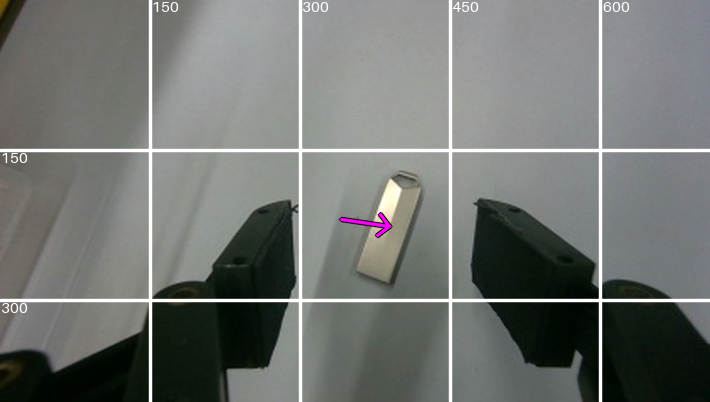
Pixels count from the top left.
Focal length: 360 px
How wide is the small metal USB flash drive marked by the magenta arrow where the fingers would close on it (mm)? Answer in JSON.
{"answer_mm": 13}
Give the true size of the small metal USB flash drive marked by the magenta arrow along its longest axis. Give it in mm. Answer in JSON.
{"answer_mm": 39}
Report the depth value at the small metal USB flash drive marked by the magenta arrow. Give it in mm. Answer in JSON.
{"answer_mm": 127}
